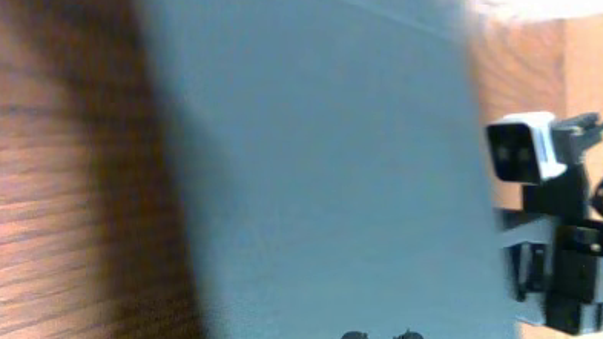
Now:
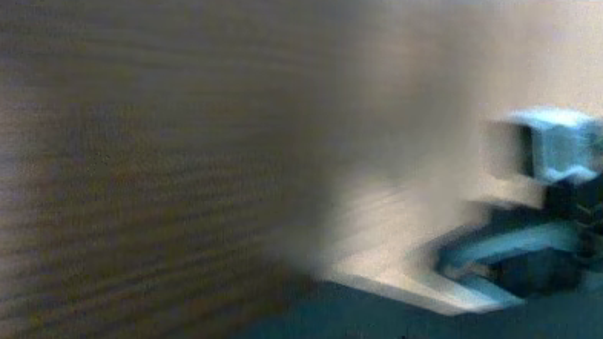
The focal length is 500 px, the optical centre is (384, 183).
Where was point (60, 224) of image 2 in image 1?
out of view
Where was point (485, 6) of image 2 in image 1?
[486, 59]
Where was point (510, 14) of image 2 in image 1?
[514, 58]
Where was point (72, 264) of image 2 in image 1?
out of view
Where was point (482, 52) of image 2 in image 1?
[493, 101]
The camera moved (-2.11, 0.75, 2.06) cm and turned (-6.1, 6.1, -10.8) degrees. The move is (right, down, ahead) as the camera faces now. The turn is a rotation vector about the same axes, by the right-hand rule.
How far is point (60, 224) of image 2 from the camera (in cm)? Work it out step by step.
Match in image 1: out of view, so can't triangulate
Depth ≈ 14.2 cm
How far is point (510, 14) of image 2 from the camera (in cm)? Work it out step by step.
Match in image 1: (514, 58)
Lens distortion: small
Corrected for the turn = (514, 58) rotated by (6.1, -6.1, 10.8) degrees = (488, 26)
Disparity in x = 488 - 510 = -22 px
Pixels from centre = 488 - 384 = 104 px
Depth = (focal length · move right - pixels from centre · move ahead) / disparity = (500 · (-2.11) - 104 · 2.06) / (-22) = (-1055 - 214.24) / (-22) = -1269.24 / (-22) = 57.7 cm
